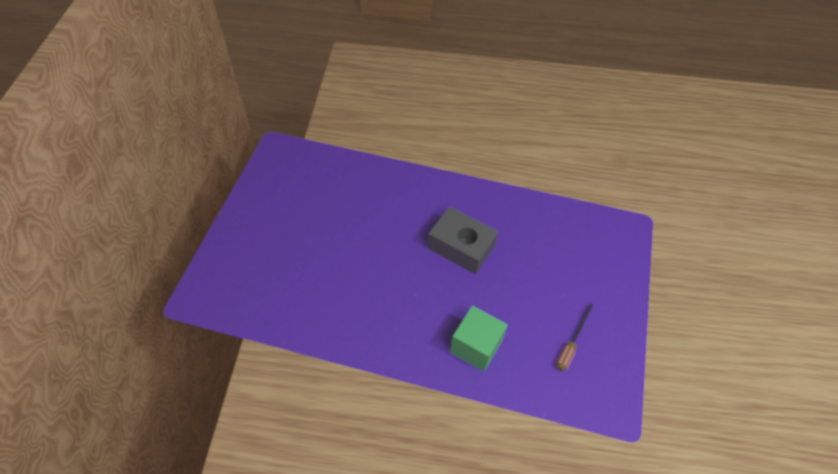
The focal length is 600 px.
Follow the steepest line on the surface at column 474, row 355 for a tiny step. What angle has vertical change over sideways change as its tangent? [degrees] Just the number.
89
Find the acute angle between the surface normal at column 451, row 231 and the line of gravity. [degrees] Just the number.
1
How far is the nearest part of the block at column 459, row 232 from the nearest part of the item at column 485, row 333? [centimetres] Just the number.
7.9
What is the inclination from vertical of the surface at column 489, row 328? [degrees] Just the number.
90
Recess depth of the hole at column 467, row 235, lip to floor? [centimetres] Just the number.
2.7
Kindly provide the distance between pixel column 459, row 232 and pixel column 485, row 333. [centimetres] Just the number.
17.1
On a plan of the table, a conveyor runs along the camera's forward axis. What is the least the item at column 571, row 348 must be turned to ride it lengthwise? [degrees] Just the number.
29
